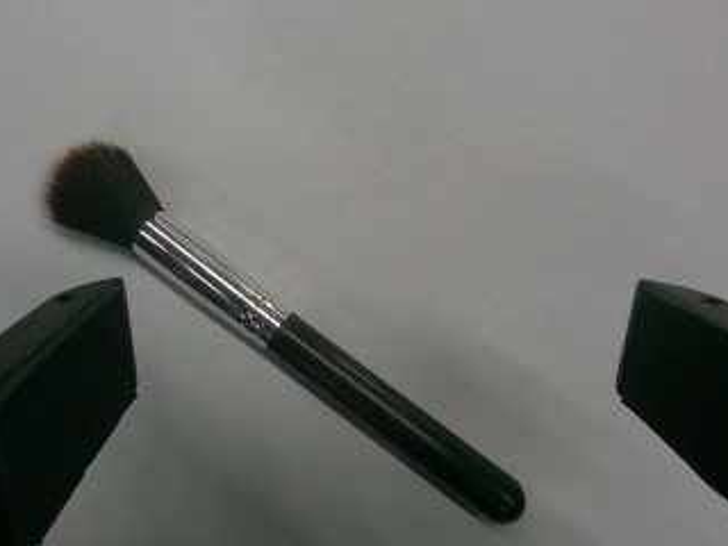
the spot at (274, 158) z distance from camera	148 mm
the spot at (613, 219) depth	150 mm
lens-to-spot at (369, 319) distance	141 mm
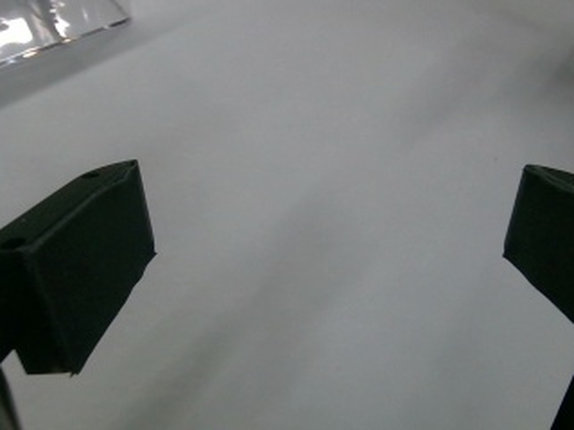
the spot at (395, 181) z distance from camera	206 mm
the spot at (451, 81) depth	255 mm
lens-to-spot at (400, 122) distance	228 mm
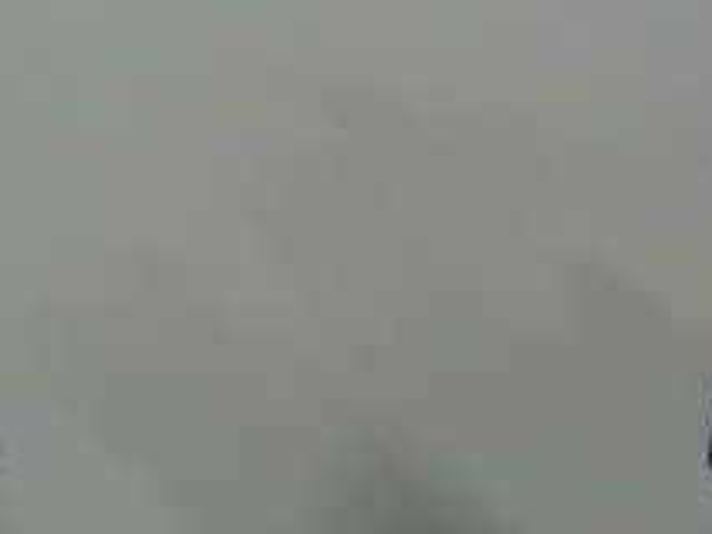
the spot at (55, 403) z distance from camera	160 mm
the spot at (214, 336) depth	169 mm
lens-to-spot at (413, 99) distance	204 mm
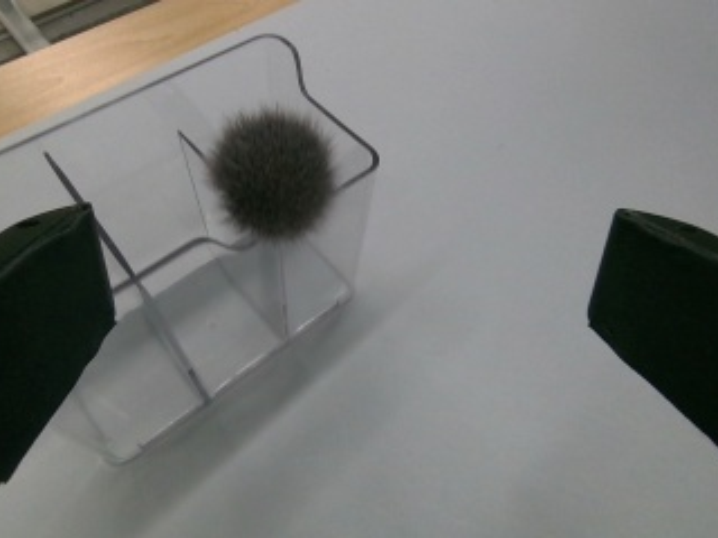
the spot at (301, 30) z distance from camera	339 mm
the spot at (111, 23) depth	361 mm
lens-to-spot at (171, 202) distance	187 mm
